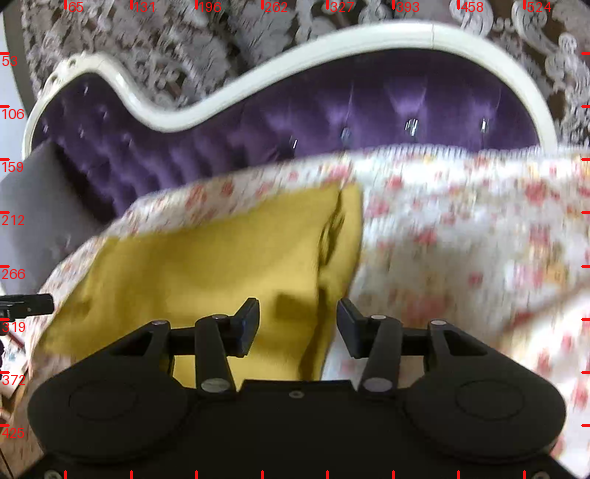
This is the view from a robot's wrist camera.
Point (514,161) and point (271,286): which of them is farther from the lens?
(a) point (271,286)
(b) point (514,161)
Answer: (b)
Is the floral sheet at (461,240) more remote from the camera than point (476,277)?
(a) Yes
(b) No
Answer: (a)
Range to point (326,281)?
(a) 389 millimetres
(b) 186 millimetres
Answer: (b)
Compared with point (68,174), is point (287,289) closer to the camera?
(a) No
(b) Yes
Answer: (b)
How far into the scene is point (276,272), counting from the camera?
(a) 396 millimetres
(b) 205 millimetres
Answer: (b)
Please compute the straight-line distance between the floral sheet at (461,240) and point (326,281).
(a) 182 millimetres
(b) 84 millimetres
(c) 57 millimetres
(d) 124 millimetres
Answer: (d)
